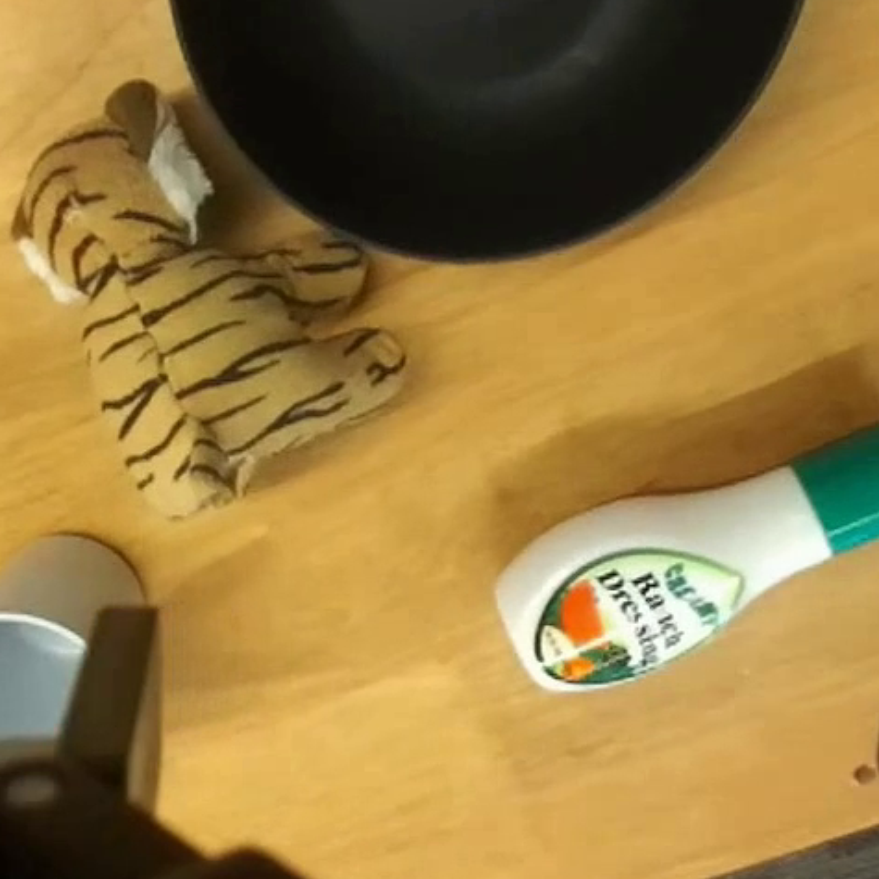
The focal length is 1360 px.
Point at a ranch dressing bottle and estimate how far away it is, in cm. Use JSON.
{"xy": [643, 572], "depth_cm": 46.2}
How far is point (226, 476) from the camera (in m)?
0.422
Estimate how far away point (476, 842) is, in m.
0.569
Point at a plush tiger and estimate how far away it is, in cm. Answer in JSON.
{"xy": [224, 387], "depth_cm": 40.5}
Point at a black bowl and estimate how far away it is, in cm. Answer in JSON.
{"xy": [487, 12], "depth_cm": 42.5}
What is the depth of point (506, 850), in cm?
56.9
